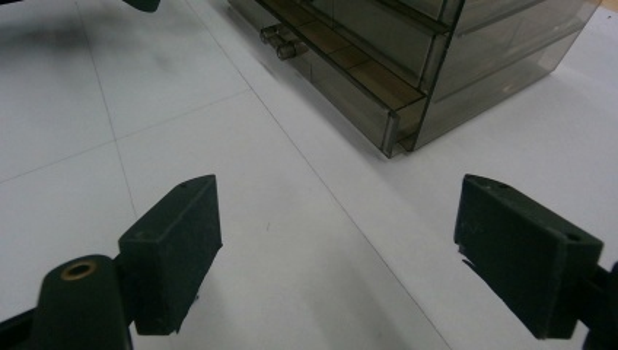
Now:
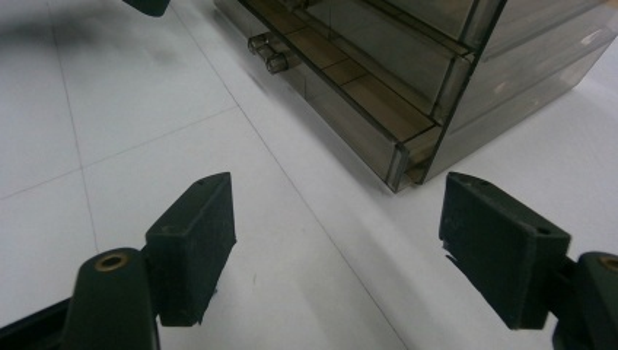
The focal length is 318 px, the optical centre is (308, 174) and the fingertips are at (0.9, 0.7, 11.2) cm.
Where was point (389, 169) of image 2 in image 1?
[383, 136]
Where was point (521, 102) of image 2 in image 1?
[500, 80]
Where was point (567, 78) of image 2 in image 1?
[543, 62]
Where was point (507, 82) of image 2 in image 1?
[485, 60]
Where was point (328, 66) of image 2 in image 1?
[333, 51]
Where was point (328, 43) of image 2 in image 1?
[333, 32]
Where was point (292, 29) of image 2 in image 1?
[300, 23]
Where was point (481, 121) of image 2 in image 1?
[463, 94]
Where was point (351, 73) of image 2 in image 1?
[353, 58]
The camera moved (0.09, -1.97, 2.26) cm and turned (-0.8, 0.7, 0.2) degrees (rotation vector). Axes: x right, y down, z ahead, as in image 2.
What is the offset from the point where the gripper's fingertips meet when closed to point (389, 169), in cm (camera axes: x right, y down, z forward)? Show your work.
In image 1: (383, 136)
Lens distortion: small
Corrected for the turn = (383, 136) rotated by (0.8, -0.7, -0.2) degrees = (379, 131)
Parallax in y = 131 − 169 = -38 px
Pixels from centre = 131 − 174 = -43 px
Depth = (focal length × move down − pixels from centre × move ahead) ÷ parallax = (318 × (-1.97) − (-43) × 2.26) ÷ (-38) = (-626.46 − (-97.18)) ÷ (-38) = -529.28 ÷ (-38) = 13.9 cm
Right of the camera = (x − centre x) × depth ÷ focal length = (389 − 308) × 13.9 ÷ 318 = 3.5 cm
Down from the camera = (y − centre y) × depth ÷ focal length = (169 − 174) × 13.9 ÷ 318 = -0.2 cm
From the fingertips = (right, down, depth) − fingertips = (3.5, -0.2, 13.9) − (0.9, 0.7, 11.2) = (2.6, -0.9, 2.7) cm
Between the fingers? no
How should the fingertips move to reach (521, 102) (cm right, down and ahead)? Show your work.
In image 1: (500, 80)
Lens distortion: small
Corrected for the turn = (500, 80) rotated by (0.8, -0.7, -0.2) degrees = (495, 75)
Parallax in y = 75 − 102 = -27 px
Pixels from centre = 75 − 174 = -99 px
Depth = (focal length × move down − pixels from centre × move ahead) ÷ parallax = (318 × (-1.97) − (-99) × 2.26) ÷ (-27) = (-626.46 − (-223.74)) ÷ (-27) = -402.72 ÷ (-27) = 14.9 cm
Right of the camera = (x − centre x) × depth ÷ focal length = (521 − 308) × 14.9 ÷ 318 = 10.0 cm
Down from the camera = (y − centre y) × depth ÷ focal length = (102 − 174) × 14.9 ÷ 318 = -3.4 cm
From the fingertips = (right, down, depth) − fingertips = (10.0, -3.4, 14.9) − (0.9, 0.7, 11.2) = (9.1, -4.1, 3.7) cm
Between the fingers? no
